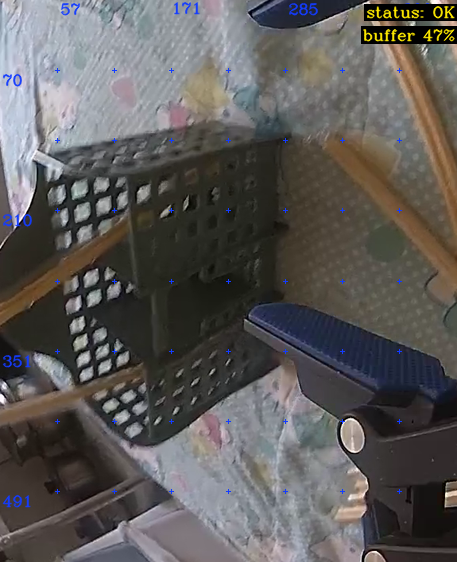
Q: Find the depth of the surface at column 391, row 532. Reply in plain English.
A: Maybe 82 mm.
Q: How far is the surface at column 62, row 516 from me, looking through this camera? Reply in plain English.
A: Its depth is about 940 mm.
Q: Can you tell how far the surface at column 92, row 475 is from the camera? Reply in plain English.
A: 1304 mm from the camera.
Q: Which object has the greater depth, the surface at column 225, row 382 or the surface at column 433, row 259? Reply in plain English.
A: The surface at column 225, row 382.
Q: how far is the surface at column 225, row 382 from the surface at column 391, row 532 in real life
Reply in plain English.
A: 246 mm or so.
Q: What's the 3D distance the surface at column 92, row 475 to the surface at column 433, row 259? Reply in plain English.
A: 1308 mm or so.
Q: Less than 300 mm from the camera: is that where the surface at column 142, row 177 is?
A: Yes
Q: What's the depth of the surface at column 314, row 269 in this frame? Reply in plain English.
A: Looks like 293 mm.
